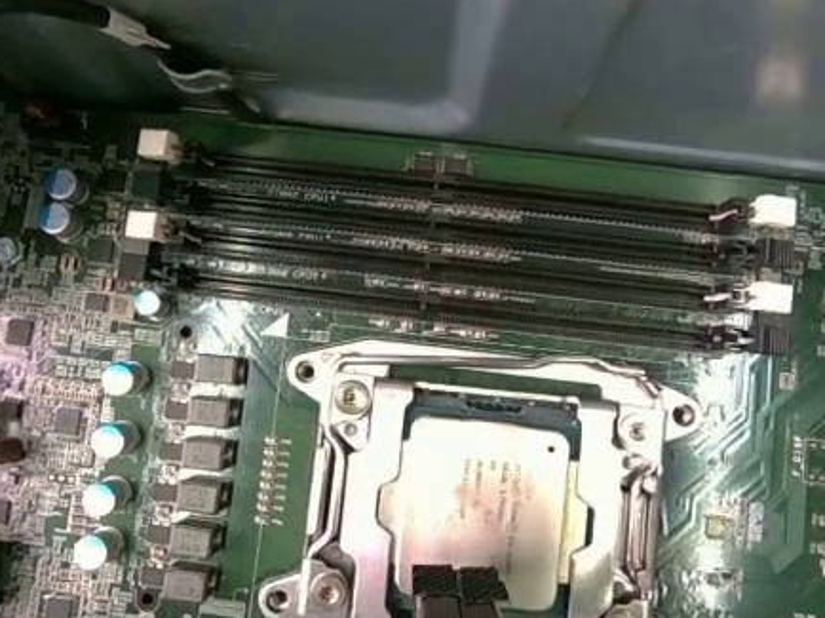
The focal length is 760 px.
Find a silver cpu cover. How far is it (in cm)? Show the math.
Pixel: (527, 480)
Endpoints: (313, 490), (656, 516)
Size in pixels = √((656 − 313)² + (516 − 490)²) = 344 px
True size ≈ 8.2 cm
Distance = focal length × true size ÷ size in pixels = 760 × 8.2 ÷ 344 = 18.1 cm
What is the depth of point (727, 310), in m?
0.180
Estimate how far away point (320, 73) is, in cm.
17.5
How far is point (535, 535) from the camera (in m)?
0.176
